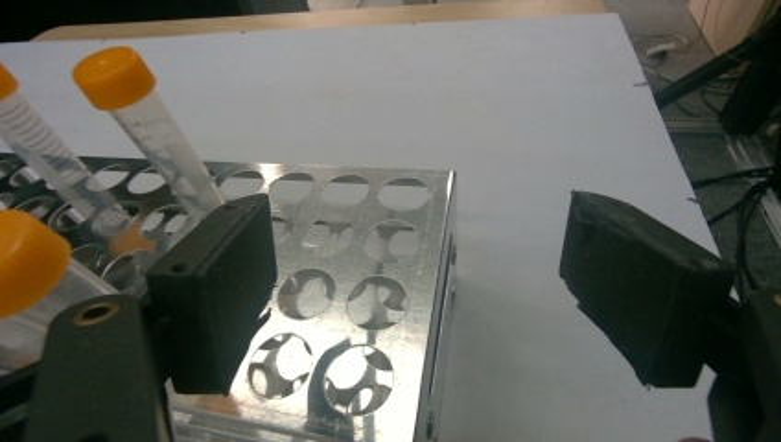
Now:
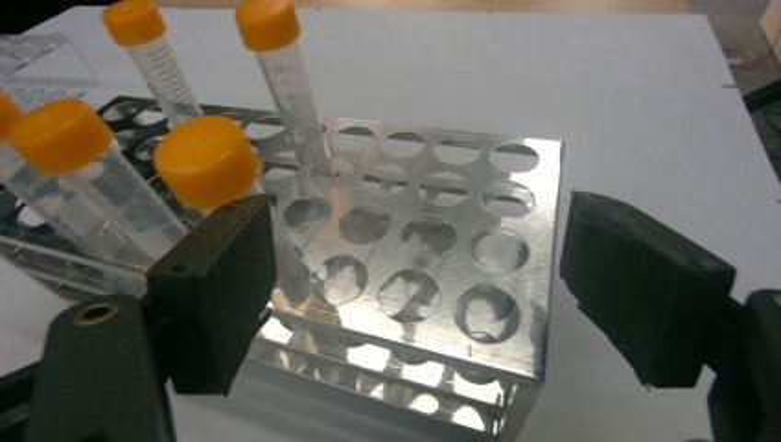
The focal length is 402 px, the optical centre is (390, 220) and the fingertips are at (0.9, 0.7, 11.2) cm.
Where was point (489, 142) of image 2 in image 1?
[378, 177]
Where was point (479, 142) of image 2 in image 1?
[368, 177]
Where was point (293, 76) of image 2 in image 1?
[163, 127]
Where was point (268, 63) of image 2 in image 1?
[125, 120]
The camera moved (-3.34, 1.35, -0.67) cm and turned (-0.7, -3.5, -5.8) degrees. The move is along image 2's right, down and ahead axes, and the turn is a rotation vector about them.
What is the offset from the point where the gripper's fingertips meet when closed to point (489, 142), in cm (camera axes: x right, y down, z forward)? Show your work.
Same point in image 1: (378, 177)
Lens distortion: small
With the camera's turn undone = (378, 177) rotated by (0.7, 3.5, 5.8) degrees = (407, 172)
Shift in x = 407 - 489 = -82 px
Pixels from centre = 407 - 390 = 17 px
Depth = (focal length * move right - pixels from centre * move ahead) / shift = (402 * (-3.34) - 17 * (-0.67)) / (-82) = (-1342.68 - (-11.39)) / (-82) = -1331.29 / (-82) = 16.2 cm
Right of the camera = (x - centre x) * depth / focal length = (489 - 390) * 16.2 / 402 = 4.0 cm
Down from the camera = (y - centre y) * depth / focal length = (142 - 220) * 16.2 / 402 = -3.1 cm
From the fingertips = (right, down, depth) - fingertips = (4.0, -3.1, 16.2) - (0.9, 0.7, 11.2) = (3.1, -3.8, 5.0) cm
Between the fingers? no
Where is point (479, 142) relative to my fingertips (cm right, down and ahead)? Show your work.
Same point in image 1: (368, 177)
Lens distortion: small
With the camera's turn undone = (368, 177) rotated by (0.7, 3.5, 5.8) degrees = (397, 171)
Shift in x = 397 - 479 = -82 px
Pixels from centre = 397 - 390 = 7 px
Depth = (focal length * move right - pixels from centre * move ahead) / shift = (402 * (-3.34) - 7 * (-0.67)) / (-82) = (-1342.68 - (-4.69)) / (-82) = -1337.99 / (-82) = 16.3 cm
Right of the camera = (x - centre x) * depth / focal length = (479 - 390) * 16.3 / 402 = 3.6 cm
Down from the camera = (y - centre y) * depth / focal length = (142 - 220) * 16.3 / 402 = -3.2 cm
From the fingertips = (right, down, depth) - fingertips = (3.6, -3.2, 16.3) - (0.9, 0.7, 11.2) = (2.7, -3.9, 5.1) cm
Between the fingers? no
